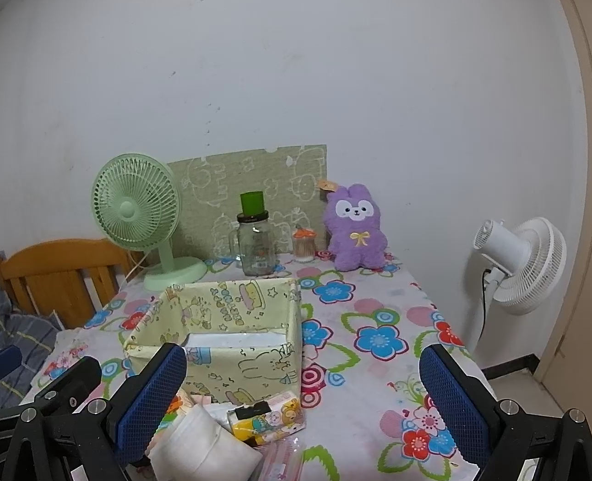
<question>Depth estimate for the worktop seen at x=396, y=409, please. Roughly is fine.</question>
<answer>26 centimetres</answer>
<question>Any idea how far the worktop seen at x=396, y=409 is from pixel x=215, y=354? Roughly is fine.</question>
<answer>21 centimetres</answer>
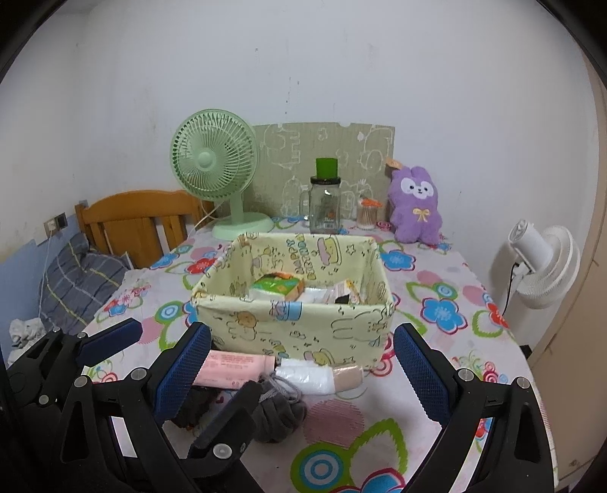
<question>Depth estimate for the white wrapped roll seen at x=317, y=375, please. Roughly is fine.</question>
<answer>21 centimetres</answer>
<question>Any idea how far the white wrapped roll seen at x=317, y=375 is from the yellow cartoon-print fabric bin seen at x=304, y=326? Roughly is fine.</question>
<answer>6 centimetres</answer>
